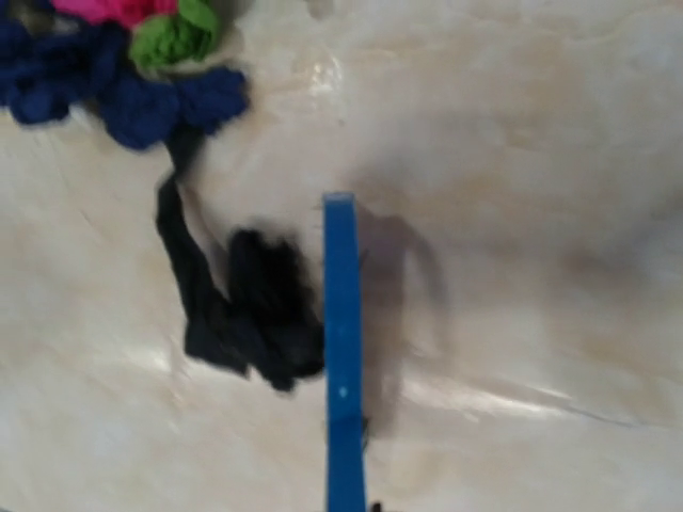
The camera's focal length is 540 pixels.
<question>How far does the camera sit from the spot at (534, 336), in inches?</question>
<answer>Estimated at 7.5 inches.</answer>
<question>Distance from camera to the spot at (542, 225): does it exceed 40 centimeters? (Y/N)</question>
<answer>N.</answer>
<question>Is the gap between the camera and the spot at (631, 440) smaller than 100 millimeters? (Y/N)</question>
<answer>N.</answer>
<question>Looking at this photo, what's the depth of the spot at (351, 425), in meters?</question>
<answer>The depth is 0.115 meters.</answer>
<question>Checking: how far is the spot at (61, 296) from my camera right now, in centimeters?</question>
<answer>That's 22.8 centimeters.</answer>
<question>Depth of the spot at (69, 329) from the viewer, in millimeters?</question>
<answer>That's 229 millimeters.</answer>
